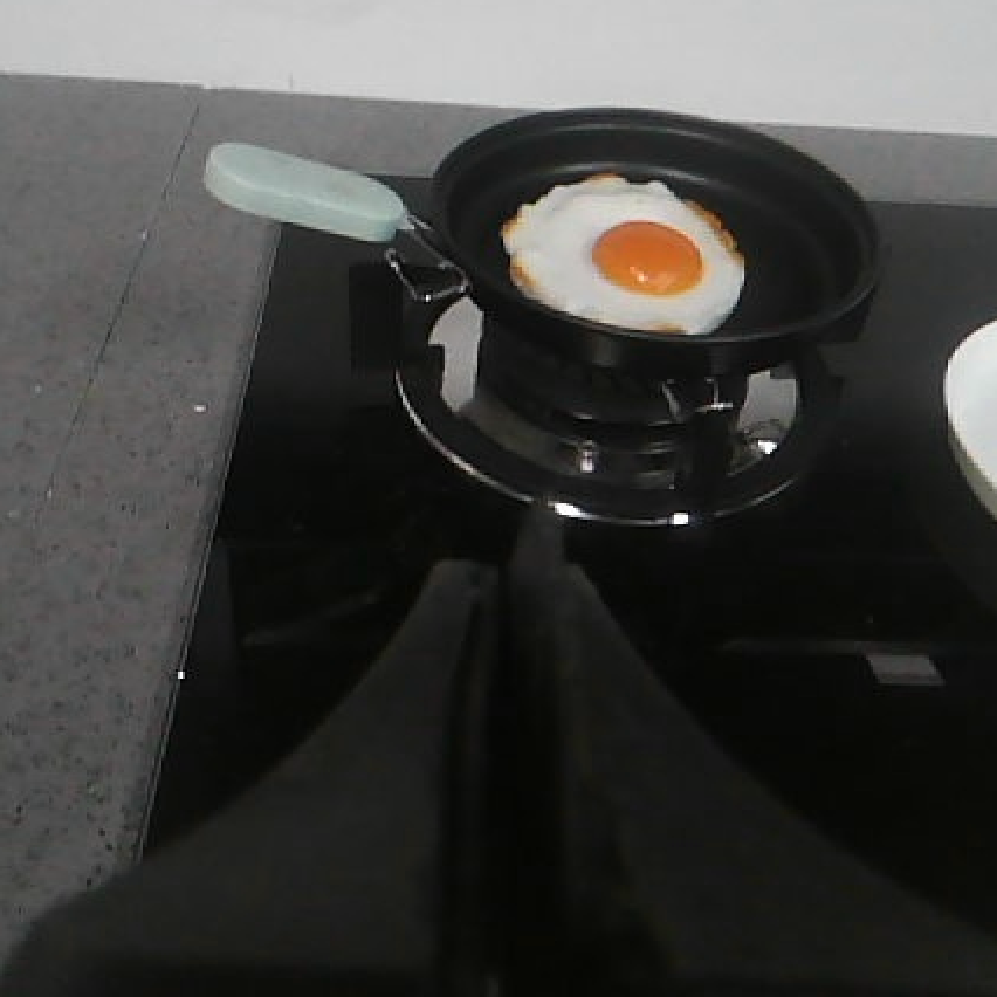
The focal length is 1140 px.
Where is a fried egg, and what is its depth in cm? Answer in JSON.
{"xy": [607, 249], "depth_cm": 41.6}
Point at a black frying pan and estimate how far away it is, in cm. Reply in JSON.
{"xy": [801, 225], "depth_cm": 45.3}
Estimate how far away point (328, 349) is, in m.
0.481
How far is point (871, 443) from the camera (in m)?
0.461
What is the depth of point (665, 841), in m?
0.068
